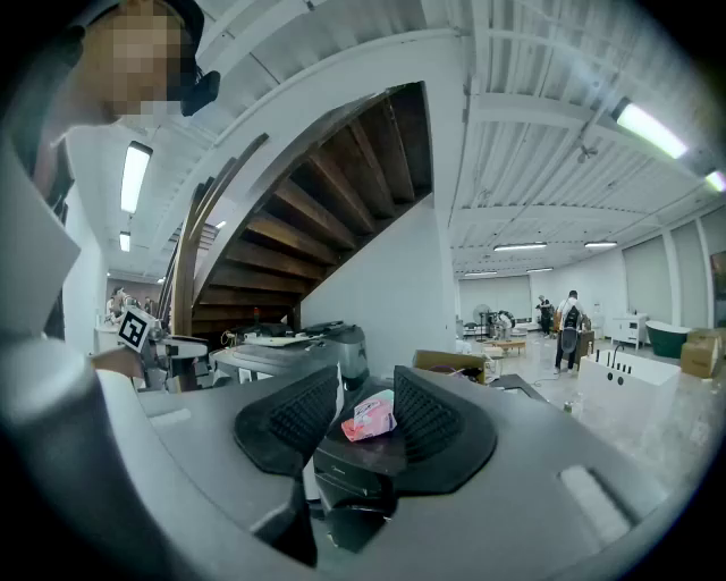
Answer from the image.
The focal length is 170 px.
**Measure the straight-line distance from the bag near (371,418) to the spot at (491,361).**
7.2 ft

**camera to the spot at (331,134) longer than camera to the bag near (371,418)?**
yes

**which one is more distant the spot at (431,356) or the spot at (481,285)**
the spot at (481,285)

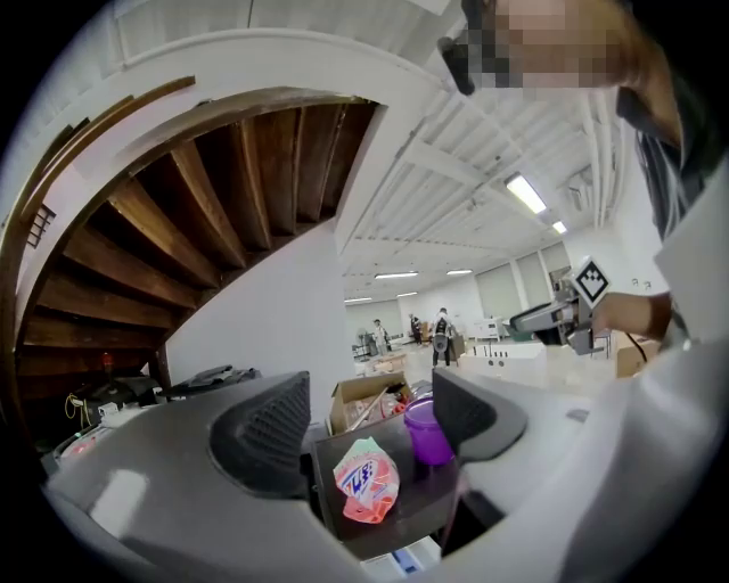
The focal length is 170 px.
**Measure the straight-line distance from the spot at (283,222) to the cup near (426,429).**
5.2 ft

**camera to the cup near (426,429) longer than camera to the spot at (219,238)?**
no

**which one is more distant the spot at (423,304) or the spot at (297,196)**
the spot at (423,304)

